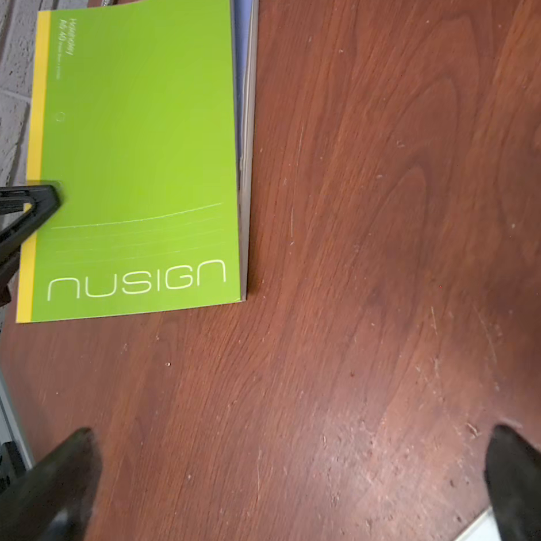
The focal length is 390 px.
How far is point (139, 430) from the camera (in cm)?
26.8
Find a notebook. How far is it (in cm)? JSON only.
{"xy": [142, 108], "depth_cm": 26.9}
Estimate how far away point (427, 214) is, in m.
0.16
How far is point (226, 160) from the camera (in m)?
0.24
